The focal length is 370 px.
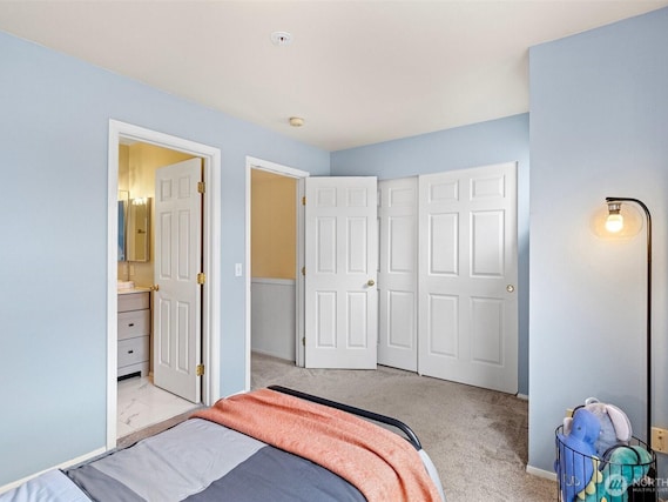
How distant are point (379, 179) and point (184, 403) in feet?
9.25

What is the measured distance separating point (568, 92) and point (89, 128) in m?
2.76

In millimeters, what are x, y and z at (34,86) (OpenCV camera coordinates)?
(-1640, -901, 2037)

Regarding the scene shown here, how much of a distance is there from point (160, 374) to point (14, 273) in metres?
1.79

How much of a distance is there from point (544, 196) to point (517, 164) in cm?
129

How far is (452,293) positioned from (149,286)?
309 centimetres

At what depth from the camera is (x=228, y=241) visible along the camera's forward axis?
123 inches

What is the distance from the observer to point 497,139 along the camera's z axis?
3.24 metres

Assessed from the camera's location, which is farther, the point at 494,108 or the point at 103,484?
the point at 494,108

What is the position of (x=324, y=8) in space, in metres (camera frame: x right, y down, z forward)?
(-0.04, -1.14, 1.74)

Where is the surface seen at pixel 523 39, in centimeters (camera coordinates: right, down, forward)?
(103, -115, 200)

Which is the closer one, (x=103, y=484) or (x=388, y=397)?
(x=103, y=484)

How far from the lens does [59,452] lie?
2.12 m

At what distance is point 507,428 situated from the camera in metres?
2.58

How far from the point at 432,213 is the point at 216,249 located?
2047 millimetres

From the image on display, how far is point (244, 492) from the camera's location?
1101 millimetres

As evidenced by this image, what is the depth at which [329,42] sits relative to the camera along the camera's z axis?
79.7 inches

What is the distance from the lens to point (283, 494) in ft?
3.57

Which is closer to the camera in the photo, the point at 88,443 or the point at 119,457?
the point at 119,457

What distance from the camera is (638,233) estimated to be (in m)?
1.80

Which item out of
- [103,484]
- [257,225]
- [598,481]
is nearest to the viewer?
[103,484]

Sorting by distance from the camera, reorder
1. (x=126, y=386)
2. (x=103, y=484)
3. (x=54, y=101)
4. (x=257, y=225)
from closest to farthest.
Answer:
(x=103, y=484) < (x=54, y=101) < (x=126, y=386) < (x=257, y=225)

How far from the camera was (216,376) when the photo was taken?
9.88ft
